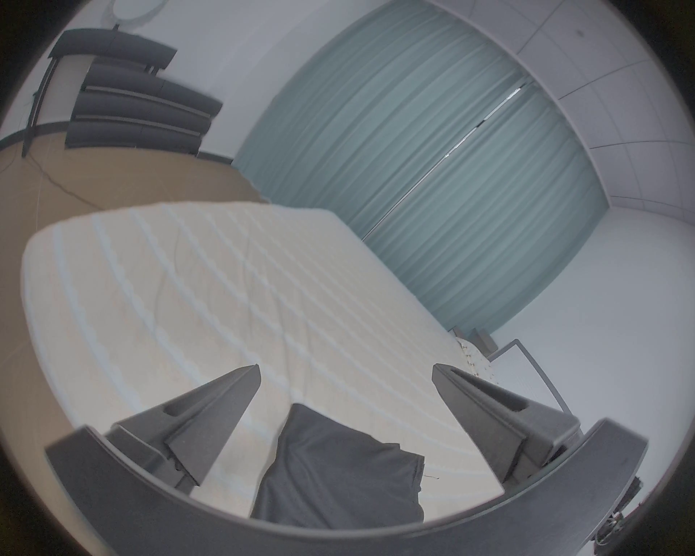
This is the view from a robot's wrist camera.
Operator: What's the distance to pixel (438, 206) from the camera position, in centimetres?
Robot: 143.3cm.
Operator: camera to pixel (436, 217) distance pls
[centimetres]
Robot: 146.9cm.
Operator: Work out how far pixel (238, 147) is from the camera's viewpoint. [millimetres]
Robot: 1549mm.
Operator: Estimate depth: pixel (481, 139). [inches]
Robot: 45.0in.
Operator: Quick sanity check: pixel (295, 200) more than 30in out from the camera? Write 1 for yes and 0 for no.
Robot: 1
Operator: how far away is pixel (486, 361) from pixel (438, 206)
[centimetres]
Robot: 140.3cm.
